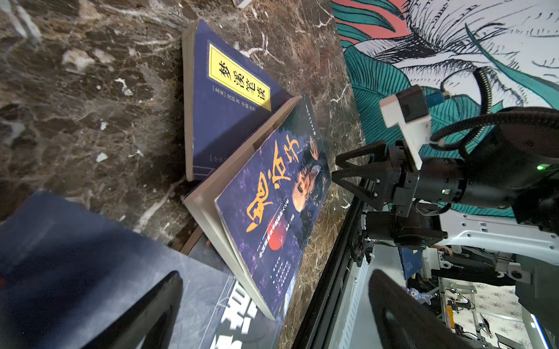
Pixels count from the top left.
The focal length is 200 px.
Looking at this image, which object is closer to the gripper's fingertips: the blue book @ (233, 96) or the dark book @ (80, 267)? -> the dark book
Keeping the dark book @ (80, 267) where it is, which way must the navy book @ (268, 204) be moved to reach it, right or left? -> left
Does forward motion of 3.8 centimetres put the gripper's fingertips on the near side of the point level with the navy book @ (268, 204)? Reply YES or NO. -> YES
with the navy book @ (268, 204) as reference, is the blue book @ (233, 96) up or down in the image -> up
